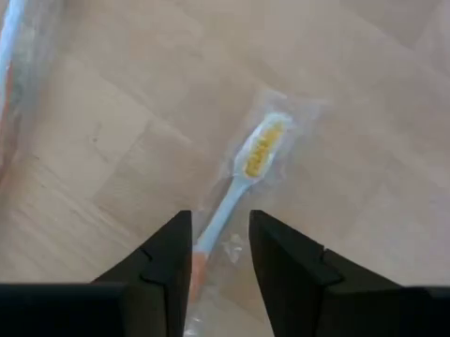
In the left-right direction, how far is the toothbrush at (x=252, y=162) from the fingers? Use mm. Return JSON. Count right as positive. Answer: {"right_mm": 17}
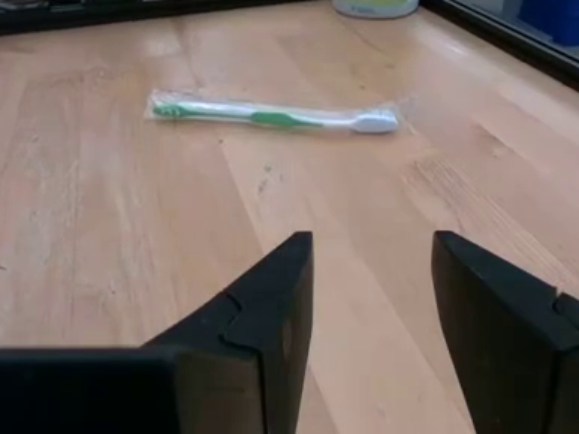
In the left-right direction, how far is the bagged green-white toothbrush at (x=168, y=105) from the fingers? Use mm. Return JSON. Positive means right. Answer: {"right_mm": -135}
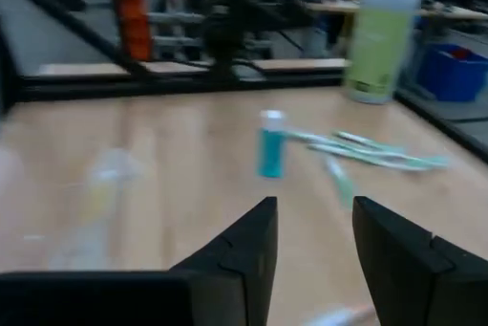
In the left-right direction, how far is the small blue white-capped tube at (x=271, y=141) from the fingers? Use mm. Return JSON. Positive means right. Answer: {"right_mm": -28}
